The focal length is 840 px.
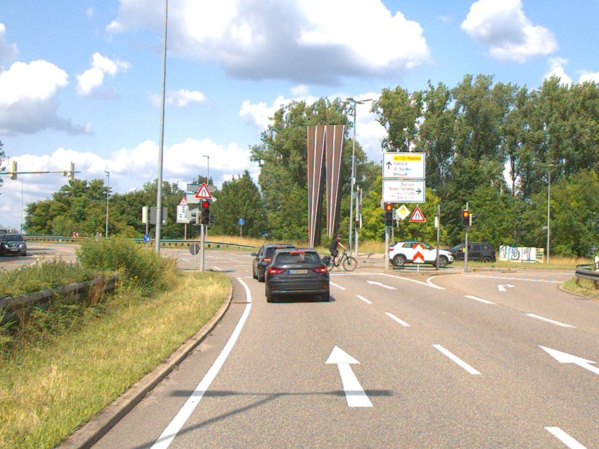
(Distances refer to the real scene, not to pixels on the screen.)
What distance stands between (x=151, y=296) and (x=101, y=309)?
519 centimetres

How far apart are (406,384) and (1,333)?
4.50 m

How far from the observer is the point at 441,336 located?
45.9ft

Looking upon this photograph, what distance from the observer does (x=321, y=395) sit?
27.9ft

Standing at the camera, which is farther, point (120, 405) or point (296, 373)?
point (296, 373)

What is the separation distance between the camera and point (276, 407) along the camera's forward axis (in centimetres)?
795

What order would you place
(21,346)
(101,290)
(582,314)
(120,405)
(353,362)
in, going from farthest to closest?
(582,314) → (101,290) → (353,362) → (21,346) → (120,405)

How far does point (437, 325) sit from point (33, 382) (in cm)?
929

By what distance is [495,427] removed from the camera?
690cm

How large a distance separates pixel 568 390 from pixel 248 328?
7717 millimetres

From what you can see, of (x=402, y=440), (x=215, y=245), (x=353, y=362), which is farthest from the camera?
(x=215, y=245)

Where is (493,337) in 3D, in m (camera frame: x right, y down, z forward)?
(3.25, 1.81, 13.84)

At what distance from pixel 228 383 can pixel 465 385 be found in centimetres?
264

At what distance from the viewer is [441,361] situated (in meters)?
10.9

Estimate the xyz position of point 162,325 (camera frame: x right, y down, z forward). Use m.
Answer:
(-2.28, 1.60, 14.10)

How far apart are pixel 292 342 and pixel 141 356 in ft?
11.3

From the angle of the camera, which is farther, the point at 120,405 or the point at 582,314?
the point at 582,314

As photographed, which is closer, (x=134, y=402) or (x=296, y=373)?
(x=134, y=402)

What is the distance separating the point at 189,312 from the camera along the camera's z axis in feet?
55.8

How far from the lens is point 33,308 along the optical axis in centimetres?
1143

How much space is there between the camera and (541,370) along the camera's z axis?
10.4 m

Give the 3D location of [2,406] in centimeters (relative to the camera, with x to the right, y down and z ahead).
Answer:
(-246, 144, 706)

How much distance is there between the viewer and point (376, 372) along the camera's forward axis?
10180mm
